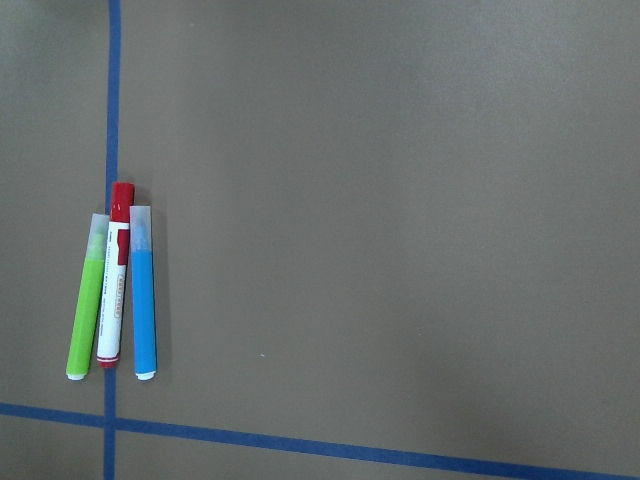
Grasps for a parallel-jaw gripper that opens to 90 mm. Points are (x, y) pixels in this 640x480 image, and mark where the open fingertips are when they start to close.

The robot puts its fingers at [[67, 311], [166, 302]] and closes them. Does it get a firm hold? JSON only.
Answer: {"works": true}

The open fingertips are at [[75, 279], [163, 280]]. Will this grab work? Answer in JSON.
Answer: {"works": true}

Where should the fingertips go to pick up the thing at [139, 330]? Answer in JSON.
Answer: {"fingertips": [[71, 303], [164, 273]]}

